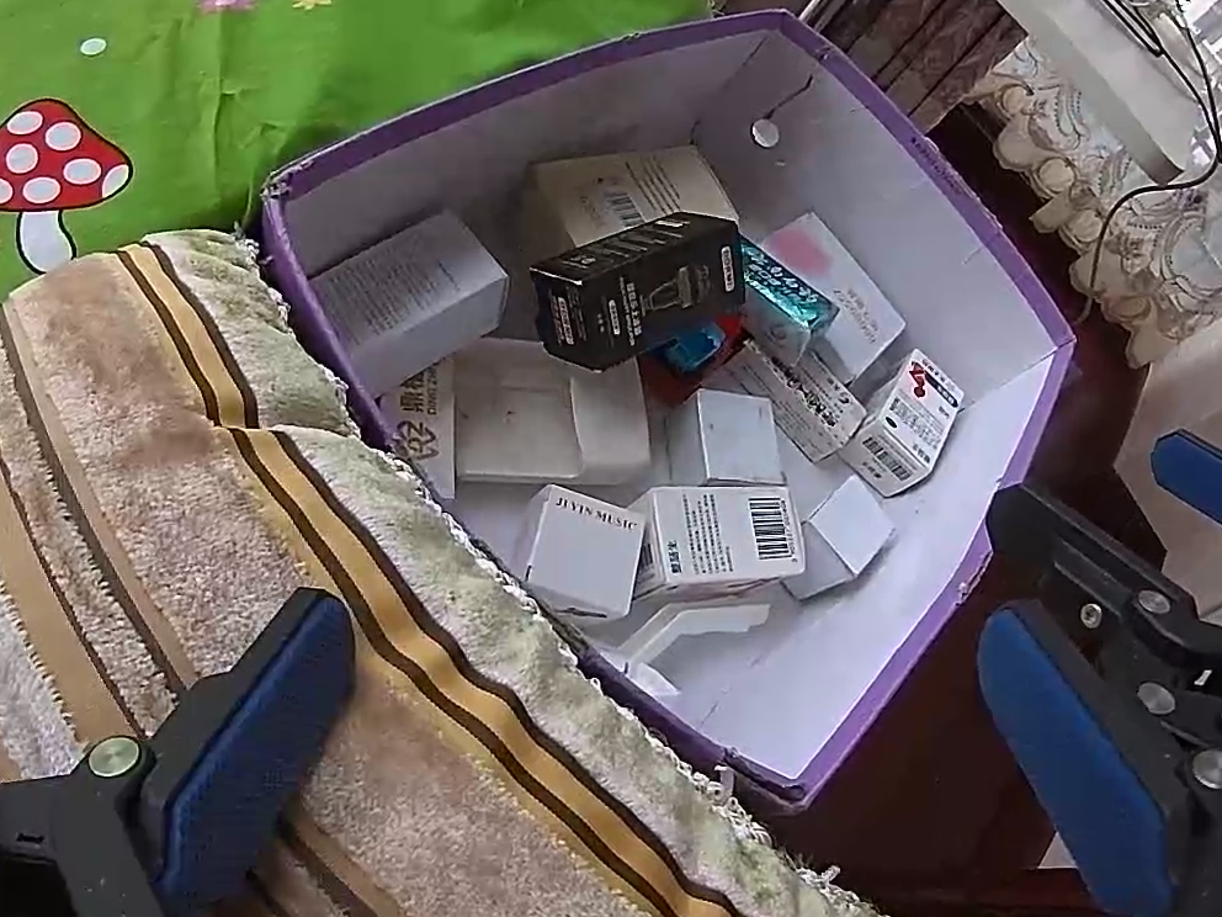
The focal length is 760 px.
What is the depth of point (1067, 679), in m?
0.08
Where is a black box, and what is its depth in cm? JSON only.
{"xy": [619, 297], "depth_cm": 29.5}
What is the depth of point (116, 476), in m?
0.10
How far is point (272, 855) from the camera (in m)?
0.08
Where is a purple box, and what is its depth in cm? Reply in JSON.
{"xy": [845, 169], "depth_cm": 41.3}
